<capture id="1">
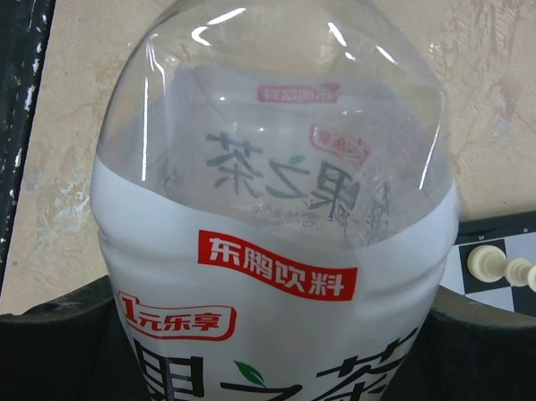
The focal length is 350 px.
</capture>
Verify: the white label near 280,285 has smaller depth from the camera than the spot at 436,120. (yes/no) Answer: Yes.
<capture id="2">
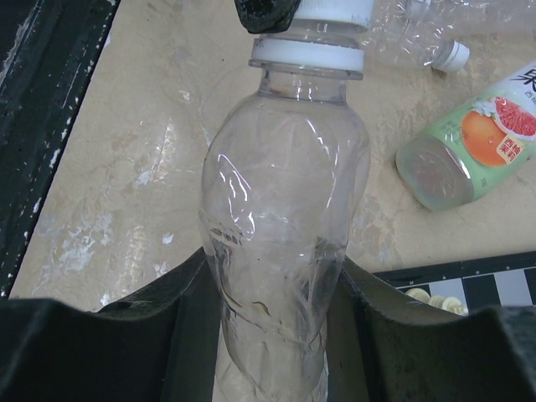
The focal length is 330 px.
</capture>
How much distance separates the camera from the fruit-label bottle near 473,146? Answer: It's about 269 mm away.
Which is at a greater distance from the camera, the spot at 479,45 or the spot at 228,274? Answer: The more distant is the spot at 479,45.
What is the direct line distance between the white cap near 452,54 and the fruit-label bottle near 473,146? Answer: Roughly 139 mm.
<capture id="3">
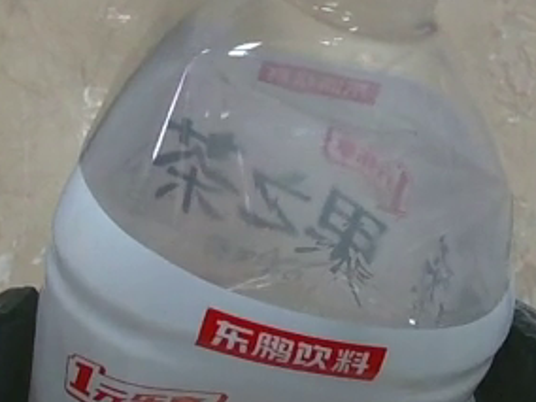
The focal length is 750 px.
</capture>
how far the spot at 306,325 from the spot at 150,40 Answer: It's about 258 mm.
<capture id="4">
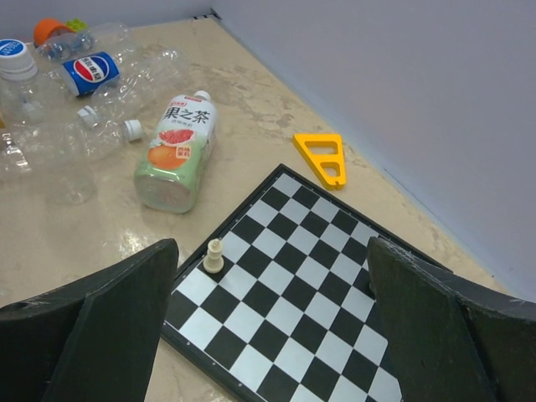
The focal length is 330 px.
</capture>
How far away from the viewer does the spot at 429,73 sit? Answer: The depth is 508 mm.
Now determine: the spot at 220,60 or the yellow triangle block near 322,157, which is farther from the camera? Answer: The spot at 220,60, I'd say.
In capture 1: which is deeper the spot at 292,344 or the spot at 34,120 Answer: The spot at 34,120, by depth.
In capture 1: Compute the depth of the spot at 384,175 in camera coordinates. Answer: About 271 mm.
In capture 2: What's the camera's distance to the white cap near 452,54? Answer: 348 mm.
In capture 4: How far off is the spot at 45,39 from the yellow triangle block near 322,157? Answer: ~538 mm
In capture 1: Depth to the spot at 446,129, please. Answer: About 271 mm from the camera.
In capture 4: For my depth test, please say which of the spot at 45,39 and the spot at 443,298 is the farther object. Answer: That would be the spot at 45,39.
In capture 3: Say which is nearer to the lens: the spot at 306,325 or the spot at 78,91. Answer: Looks like the spot at 306,325.
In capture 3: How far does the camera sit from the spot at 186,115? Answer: Somewhere near 104 mm.
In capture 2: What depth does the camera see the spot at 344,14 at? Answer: Depth: 77 mm.
